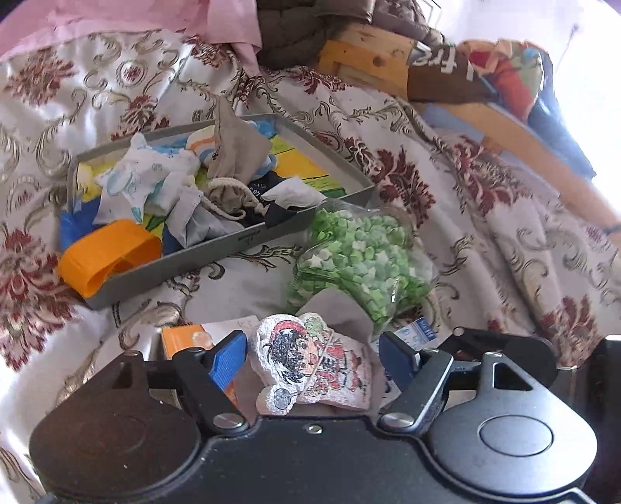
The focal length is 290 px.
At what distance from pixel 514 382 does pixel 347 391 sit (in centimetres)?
12.1

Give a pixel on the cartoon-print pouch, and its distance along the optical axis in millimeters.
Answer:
[311,366], 164 millimeters

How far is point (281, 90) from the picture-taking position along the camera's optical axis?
55.1cm

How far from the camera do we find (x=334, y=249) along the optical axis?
0.842ft

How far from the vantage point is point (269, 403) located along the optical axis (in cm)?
13.5

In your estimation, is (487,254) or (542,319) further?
(487,254)

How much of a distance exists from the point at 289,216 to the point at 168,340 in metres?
0.159

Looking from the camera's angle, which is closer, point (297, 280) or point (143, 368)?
point (143, 368)

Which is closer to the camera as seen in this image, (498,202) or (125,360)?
(125,360)

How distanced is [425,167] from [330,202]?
0.635ft

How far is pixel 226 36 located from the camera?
19.25 inches

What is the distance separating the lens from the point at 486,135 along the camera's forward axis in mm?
441

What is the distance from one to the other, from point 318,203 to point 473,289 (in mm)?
202

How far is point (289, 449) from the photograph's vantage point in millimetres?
51

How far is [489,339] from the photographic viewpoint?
0.560 feet

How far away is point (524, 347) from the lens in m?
0.155

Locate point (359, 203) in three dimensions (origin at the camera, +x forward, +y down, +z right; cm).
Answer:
(33.8, -7.6, 5.4)

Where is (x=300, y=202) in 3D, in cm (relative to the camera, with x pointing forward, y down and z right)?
(27.8, -6.3, -1.3)
